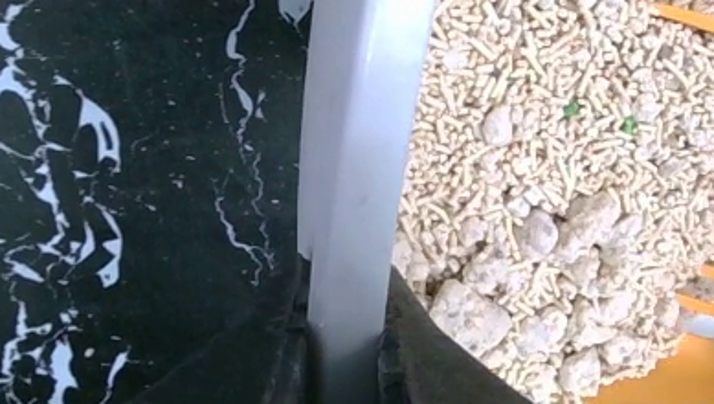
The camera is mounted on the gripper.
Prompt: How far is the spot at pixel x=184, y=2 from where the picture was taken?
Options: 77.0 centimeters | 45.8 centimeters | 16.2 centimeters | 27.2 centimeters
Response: 27.2 centimeters

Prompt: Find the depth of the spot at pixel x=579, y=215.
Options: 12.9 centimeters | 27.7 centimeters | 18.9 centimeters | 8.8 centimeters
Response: 18.9 centimeters

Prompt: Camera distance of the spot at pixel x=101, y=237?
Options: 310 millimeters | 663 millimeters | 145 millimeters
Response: 310 millimeters

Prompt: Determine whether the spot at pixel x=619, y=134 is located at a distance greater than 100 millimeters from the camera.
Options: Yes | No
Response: Yes

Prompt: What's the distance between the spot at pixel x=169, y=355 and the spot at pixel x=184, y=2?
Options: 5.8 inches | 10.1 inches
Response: 5.8 inches

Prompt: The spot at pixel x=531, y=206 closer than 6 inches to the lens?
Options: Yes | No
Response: No

